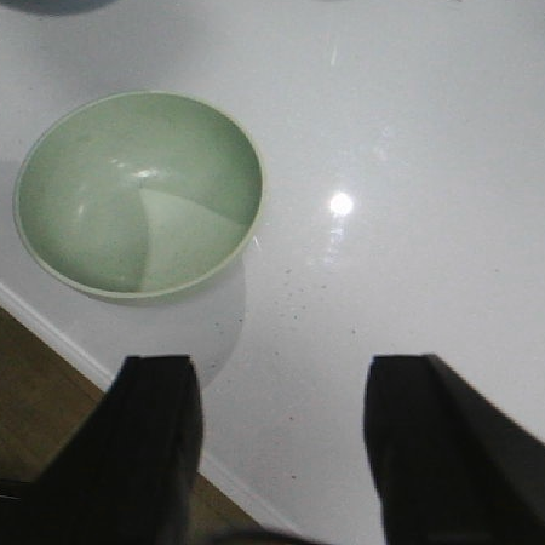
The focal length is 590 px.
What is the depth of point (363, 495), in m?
0.309
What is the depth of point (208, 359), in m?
0.340
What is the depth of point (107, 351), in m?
0.340
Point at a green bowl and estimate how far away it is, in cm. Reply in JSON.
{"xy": [139, 190], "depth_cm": 37.7}
